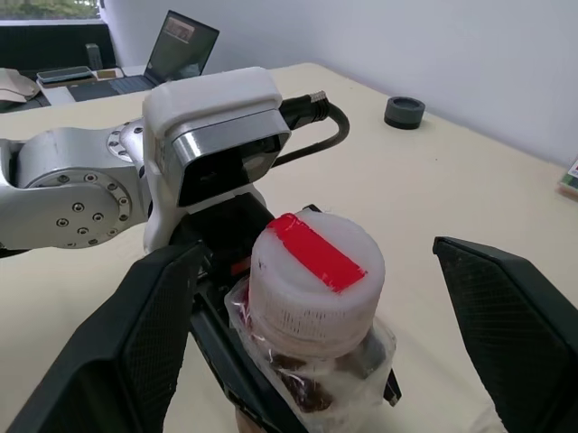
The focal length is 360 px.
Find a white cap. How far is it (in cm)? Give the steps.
Pixel: (305, 319)
Edge pixels: (250, 277), (380, 291)
Apparent size = √((380 − 250)² + (291 − 277)²) = 131 px
Physical size ≈ 3.8 cm
Depth = focal length × physical size / apparent size = 360 × 3.8 / 131 = 10.4 cm
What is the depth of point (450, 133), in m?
0.625
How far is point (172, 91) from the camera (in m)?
0.115
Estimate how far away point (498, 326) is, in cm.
7.4
